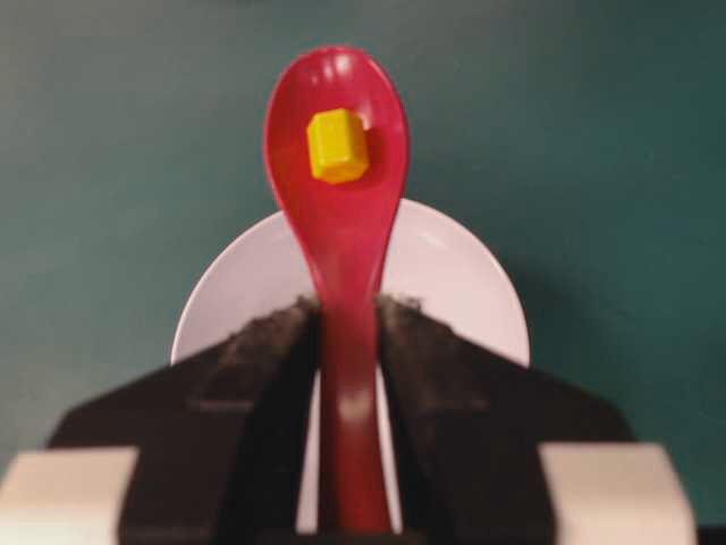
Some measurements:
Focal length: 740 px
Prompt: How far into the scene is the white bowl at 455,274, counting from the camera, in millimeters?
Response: Around 338 millimeters.

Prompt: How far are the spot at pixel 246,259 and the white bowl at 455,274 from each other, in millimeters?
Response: Around 96 millimeters.

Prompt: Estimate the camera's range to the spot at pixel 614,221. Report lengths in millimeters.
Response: Around 377 millimeters.

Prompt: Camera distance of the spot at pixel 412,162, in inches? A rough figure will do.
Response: Around 16 inches.

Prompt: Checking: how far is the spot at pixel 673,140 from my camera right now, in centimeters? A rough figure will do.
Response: Around 39 centimeters.

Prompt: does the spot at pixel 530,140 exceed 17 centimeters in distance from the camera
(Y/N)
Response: Y.

